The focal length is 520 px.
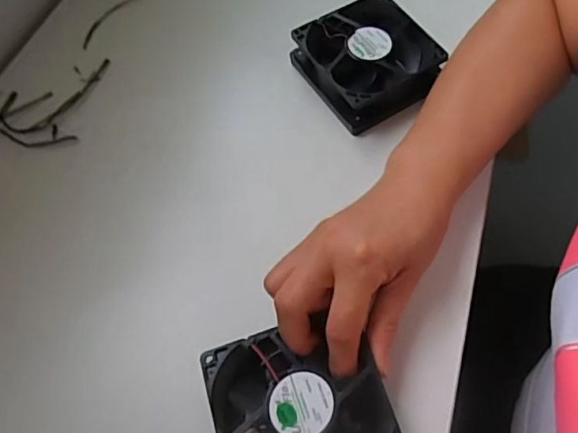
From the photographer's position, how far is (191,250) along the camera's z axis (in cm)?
41.2

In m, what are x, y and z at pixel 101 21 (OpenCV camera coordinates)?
(-0.158, -0.171, 0.479)

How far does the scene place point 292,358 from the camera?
309 mm

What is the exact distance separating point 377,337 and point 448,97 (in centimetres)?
17.2

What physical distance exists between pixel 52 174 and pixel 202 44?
16.1 centimetres

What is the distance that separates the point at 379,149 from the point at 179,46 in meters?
0.200

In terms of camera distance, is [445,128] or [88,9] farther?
[88,9]

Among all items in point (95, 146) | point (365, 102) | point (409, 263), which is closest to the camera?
point (409, 263)

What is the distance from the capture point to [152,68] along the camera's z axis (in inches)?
17.94

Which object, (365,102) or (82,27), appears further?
(82,27)

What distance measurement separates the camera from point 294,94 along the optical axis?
44.1cm

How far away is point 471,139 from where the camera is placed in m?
0.335

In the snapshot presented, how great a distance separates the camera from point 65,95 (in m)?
0.444

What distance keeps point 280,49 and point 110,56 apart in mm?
140

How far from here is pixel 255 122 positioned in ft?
1.406

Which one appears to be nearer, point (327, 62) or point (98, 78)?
point (327, 62)

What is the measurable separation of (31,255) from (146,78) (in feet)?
0.525

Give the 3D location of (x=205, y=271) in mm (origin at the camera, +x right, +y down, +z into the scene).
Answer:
(-59, 40, 411)

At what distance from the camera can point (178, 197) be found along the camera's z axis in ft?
1.350

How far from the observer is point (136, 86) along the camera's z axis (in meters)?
0.444

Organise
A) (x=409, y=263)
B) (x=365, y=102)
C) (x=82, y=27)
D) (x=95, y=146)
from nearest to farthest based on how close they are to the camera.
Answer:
(x=409, y=263)
(x=365, y=102)
(x=95, y=146)
(x=82, y=27)

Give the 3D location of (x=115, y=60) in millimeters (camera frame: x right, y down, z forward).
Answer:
(-141, -132, 461)

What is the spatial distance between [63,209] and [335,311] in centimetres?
22.8
